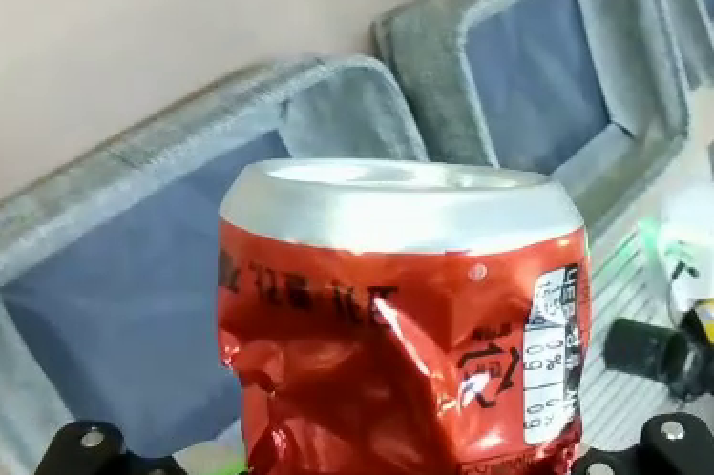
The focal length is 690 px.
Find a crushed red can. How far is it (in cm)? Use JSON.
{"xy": [405, 308], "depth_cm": 9.4}
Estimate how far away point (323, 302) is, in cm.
9.7
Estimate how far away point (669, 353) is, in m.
0.903
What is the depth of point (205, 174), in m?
0.418
